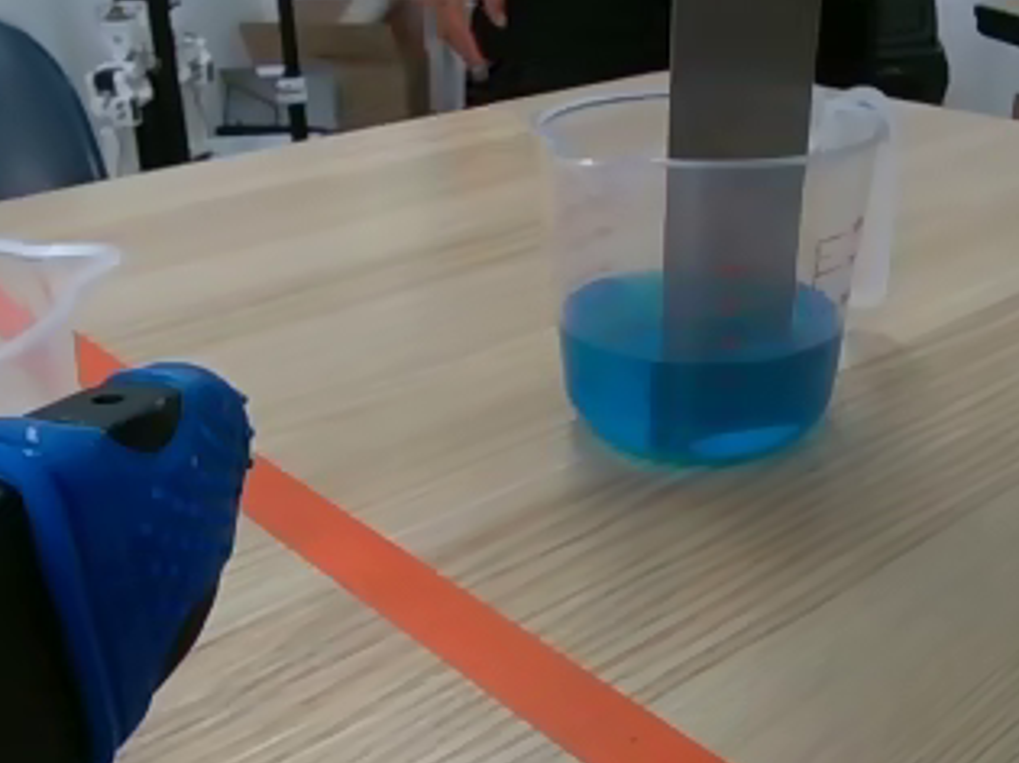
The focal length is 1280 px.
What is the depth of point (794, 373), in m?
0.336
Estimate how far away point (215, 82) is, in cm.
229.2
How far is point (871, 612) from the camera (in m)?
0.283
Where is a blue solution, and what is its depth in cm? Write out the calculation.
Pixel: (729, 396)
Opposite edges: (564, 359), (831, 382)
Size in the image = sqrt((831 - 564)**2 + (382 - 359)**2) = 268 px
Physical size ~ 7.3 cm
Depth = focal length * physical size / size in the image = 1280 * 7.3 / 268 = 34.9 cm
